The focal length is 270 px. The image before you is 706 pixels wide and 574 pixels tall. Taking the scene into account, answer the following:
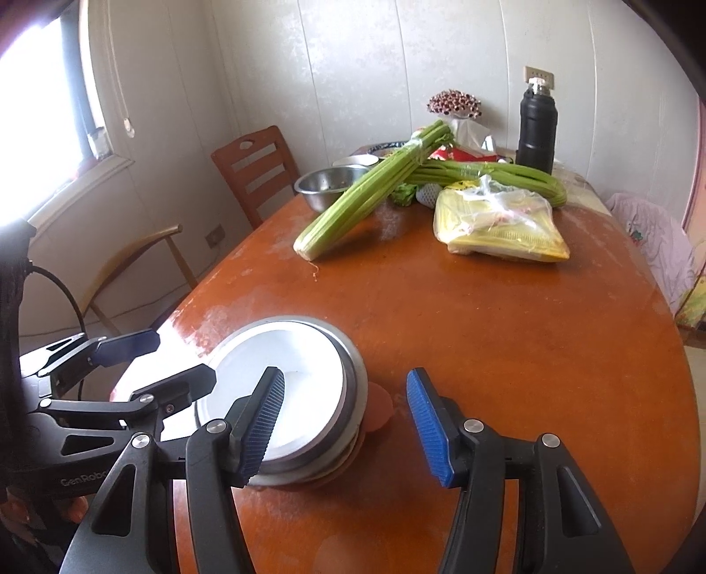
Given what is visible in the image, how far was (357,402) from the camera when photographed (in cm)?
16.8

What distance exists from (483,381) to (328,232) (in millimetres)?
284

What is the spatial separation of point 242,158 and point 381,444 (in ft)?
3.702

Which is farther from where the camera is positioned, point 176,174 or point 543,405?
point 176,174

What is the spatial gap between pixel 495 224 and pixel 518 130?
0.821 meters

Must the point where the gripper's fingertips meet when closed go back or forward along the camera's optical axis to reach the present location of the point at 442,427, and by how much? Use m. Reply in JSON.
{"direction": "back", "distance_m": 0.051}

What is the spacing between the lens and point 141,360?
0.316 m

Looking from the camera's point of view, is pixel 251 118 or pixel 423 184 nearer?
pixel 423 184

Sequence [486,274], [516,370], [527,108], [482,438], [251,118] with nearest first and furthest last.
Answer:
1. [482,438]
2. [516,370]
3. [486,274]
4. [527,108]
5. [251,118]

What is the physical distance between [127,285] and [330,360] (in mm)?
1002

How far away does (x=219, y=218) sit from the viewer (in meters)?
1.188

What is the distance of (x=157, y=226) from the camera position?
2.878 feet

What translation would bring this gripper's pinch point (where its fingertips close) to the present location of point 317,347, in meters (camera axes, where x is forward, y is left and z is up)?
(0.061, 0.023, 0.005)

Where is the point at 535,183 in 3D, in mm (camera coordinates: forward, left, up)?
(425, -385, 244)

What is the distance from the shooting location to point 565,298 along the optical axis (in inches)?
11.25

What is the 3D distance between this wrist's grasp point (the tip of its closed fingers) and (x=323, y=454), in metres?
0.062

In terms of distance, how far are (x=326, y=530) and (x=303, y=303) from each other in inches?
10.50

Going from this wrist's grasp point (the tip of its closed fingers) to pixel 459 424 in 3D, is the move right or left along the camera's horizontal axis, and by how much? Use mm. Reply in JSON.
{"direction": "right", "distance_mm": 36}

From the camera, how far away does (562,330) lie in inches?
9.98

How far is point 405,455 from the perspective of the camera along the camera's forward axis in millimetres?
200

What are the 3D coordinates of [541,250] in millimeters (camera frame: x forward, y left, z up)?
(311, -274, 74)

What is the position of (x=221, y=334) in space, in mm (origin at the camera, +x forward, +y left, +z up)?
(333, 167, -43)

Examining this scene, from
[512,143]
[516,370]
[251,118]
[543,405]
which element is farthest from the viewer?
[251,118]

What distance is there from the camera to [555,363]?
0.228 meters

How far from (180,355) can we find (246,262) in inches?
7.89

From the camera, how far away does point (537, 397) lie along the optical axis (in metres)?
0.208

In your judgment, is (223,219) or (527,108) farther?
(223,219)
